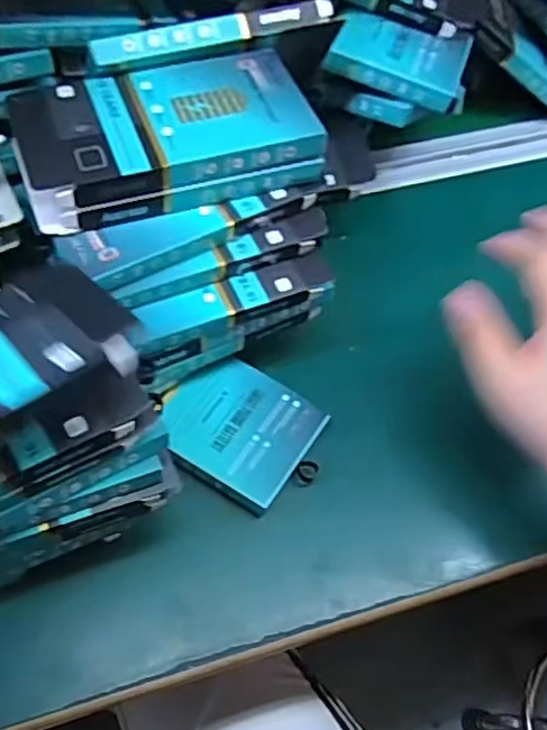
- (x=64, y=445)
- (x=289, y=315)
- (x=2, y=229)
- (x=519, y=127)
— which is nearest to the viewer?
(x=64, y=445)

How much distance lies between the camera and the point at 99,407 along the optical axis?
0.847 feet

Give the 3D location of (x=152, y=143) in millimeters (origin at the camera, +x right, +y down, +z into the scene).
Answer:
(-62, -106, 345)

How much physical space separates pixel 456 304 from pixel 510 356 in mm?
41

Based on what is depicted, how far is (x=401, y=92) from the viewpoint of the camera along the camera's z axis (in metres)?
0.462

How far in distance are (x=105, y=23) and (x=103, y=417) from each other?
26.7 centimetres

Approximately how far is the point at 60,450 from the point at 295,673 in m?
0.337

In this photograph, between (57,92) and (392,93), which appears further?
(392,93)

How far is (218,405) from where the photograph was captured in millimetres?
393

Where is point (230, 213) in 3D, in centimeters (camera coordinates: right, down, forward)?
(-2.5, -7.7, 36.8)

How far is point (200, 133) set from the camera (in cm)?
35.6

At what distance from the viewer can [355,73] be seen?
18.21 inches

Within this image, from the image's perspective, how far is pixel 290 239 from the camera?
0.381 m

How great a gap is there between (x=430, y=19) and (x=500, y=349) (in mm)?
240

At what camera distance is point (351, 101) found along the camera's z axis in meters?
0.482

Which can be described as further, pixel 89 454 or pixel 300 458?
pixel 300 458

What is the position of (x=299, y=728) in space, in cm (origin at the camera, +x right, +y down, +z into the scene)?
(2.0, 27.5, 45.7)

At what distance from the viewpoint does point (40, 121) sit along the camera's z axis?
345 millimetres

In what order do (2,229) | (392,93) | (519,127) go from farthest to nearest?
1. (519,127)
2. (392,93)
3. (2,229)

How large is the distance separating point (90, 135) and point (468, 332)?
225 mm

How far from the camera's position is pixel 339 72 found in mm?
462

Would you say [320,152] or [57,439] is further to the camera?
[320,152]

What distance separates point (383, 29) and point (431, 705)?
2.926 ft
